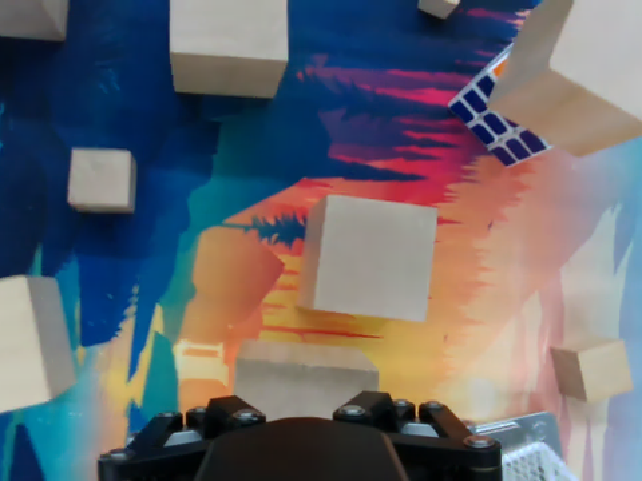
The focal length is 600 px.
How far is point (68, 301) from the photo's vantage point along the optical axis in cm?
33.4

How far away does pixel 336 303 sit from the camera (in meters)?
0.301

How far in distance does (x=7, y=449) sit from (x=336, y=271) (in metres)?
0.203

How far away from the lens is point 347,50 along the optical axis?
375mm

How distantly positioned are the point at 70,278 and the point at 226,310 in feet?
0.291

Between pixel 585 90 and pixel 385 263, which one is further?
pixel 385 263

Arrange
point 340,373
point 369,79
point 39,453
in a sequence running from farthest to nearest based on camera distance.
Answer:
point 369,79
point 39,453
point 340,373

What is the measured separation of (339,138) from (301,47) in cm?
6.0

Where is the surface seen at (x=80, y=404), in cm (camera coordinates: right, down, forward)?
(-13.3, 9.1, 33.0)

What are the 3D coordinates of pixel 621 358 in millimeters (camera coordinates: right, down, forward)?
(176, 69, 359)

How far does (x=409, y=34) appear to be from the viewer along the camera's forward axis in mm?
384

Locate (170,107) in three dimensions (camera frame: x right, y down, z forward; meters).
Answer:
(-0.088, -0.078, 0.353)

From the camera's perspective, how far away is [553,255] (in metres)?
0.389

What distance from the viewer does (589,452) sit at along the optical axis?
38.2cm

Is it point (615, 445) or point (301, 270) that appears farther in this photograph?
point (615, 445)

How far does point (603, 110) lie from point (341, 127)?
14.6cm

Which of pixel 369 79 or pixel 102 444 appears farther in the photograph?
pixel 369 79

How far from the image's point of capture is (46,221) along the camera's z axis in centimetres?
33.5

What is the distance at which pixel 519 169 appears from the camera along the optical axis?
15.37 inches

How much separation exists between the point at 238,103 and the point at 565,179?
0.700 feet

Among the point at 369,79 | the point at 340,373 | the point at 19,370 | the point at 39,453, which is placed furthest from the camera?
the point at 369,79

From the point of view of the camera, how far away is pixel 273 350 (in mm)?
257

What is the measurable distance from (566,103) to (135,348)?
0.847ft
